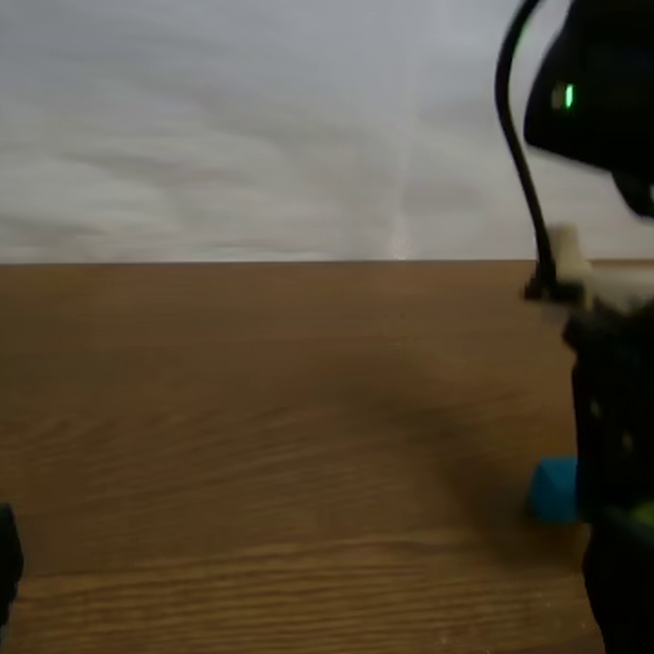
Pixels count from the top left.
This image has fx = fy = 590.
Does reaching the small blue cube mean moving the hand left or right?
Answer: Right.
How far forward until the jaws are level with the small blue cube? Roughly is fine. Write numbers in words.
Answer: Twenty centimetres.
